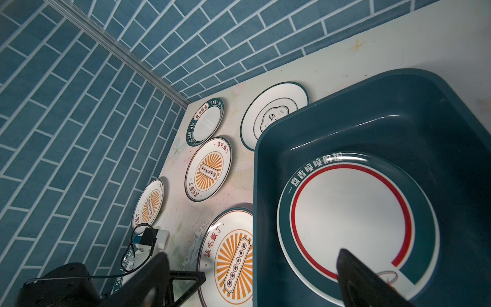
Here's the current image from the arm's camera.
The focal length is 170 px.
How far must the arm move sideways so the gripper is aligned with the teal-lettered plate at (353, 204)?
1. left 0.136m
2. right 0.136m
2

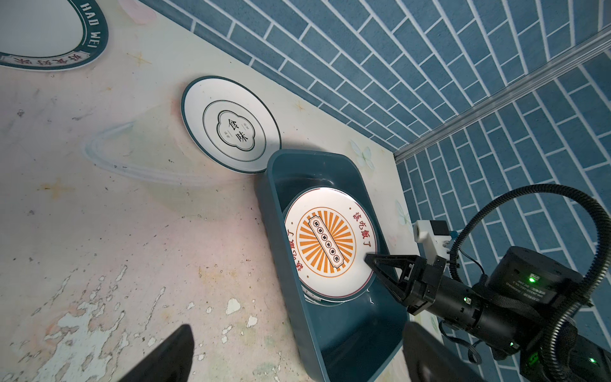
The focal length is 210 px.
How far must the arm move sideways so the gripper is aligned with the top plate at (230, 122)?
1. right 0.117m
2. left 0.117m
2

